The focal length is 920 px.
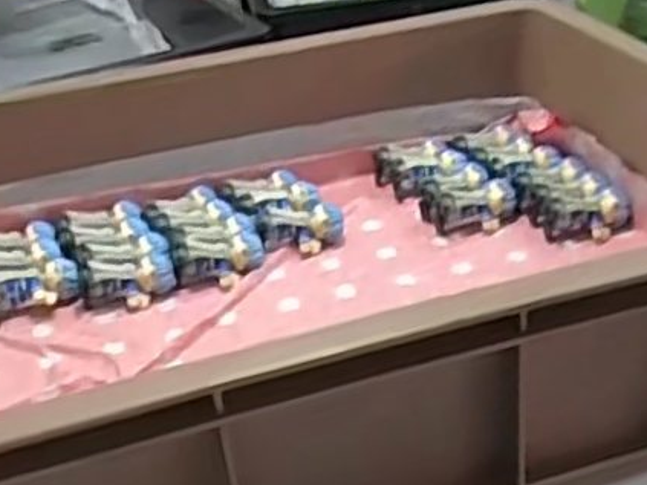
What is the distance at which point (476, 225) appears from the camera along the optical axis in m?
0.667

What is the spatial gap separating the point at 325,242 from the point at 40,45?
58.7 centimetres

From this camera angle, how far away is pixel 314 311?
1.983ft

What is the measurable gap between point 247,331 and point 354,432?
0.182m

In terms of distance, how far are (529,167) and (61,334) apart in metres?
0.363

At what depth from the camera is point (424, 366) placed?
410 mm

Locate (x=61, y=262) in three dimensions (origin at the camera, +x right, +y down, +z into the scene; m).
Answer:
(-0.177, 0.015, 0.631)

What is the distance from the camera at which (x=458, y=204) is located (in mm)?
663

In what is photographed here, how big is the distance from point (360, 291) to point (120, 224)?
0.186 meters

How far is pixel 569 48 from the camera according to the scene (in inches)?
27.03

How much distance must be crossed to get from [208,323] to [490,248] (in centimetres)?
20.4

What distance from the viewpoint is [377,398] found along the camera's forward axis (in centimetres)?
41.6

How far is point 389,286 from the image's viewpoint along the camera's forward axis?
0.620 metres

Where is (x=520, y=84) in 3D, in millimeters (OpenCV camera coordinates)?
(164, -129, 772)

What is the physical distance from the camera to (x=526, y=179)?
68.8 centimetres

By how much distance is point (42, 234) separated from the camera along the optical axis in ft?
2.194

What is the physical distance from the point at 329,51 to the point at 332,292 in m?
0.255

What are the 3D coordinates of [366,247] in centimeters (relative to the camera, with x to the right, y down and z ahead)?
(3.1, 0.4, 66.9)
